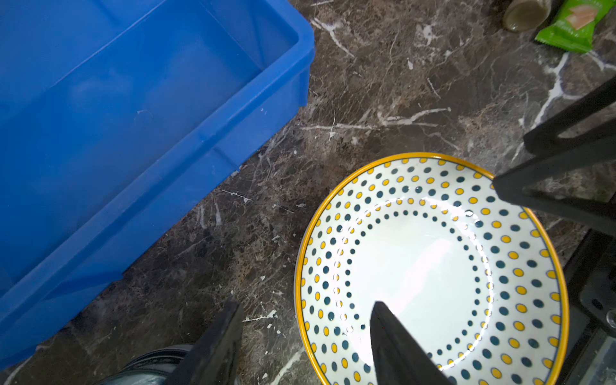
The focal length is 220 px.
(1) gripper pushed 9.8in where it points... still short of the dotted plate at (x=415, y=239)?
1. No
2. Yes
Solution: 1.
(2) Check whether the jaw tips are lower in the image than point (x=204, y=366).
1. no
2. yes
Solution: 1.
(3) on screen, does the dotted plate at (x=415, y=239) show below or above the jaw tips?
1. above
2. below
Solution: 1.
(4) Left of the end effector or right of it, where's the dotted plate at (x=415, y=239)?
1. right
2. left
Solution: 1.
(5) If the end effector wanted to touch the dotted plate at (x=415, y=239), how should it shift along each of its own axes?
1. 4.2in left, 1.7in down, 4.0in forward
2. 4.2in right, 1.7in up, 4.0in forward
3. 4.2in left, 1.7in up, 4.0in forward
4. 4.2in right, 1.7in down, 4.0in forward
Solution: 4.
